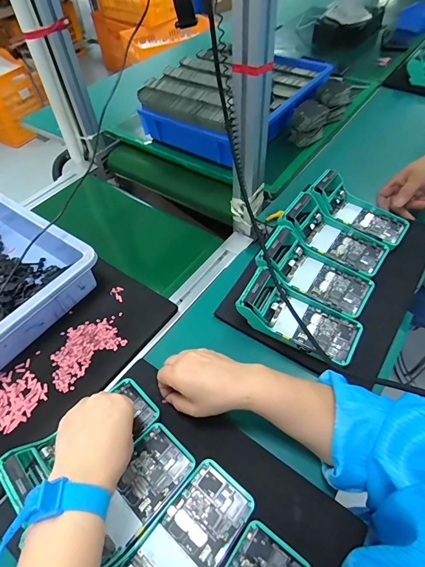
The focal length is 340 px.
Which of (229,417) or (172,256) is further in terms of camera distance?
(172,256)

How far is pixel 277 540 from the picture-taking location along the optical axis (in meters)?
0.341

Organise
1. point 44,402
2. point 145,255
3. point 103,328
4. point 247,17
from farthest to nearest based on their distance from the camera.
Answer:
point 145,255 > point 103,328 > point 44,402 > point 247,17

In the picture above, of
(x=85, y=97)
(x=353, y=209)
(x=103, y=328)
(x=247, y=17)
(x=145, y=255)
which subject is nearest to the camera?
(x=247, y=17)

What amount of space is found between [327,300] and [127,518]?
0.375 m

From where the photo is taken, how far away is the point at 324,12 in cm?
99.1

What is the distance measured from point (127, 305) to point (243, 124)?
1.082 ft

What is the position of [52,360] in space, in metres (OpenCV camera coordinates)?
(-0.235, 0.113, 0.496)

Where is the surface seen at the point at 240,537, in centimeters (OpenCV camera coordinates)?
(2.8, 26.0, 34.5)

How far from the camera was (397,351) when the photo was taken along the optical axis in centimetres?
104.9

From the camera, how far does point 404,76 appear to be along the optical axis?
2.580 feet

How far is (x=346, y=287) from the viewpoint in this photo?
511mm

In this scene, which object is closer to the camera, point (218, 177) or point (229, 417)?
point (229, 417)

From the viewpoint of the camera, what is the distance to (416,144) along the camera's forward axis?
2.604 feet

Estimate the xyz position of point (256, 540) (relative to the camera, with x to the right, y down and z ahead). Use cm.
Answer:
(4.5, 26.2, 34.4)

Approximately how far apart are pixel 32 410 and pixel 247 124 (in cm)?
49.5

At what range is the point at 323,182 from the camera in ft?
1.838

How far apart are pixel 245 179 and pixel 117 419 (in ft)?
1.324

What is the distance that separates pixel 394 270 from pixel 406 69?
0.552 m

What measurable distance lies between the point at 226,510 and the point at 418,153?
86.0cm

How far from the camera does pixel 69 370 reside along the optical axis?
19.00 inches

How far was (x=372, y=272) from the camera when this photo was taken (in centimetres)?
51.0

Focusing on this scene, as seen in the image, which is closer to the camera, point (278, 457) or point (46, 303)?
point (278, 457)
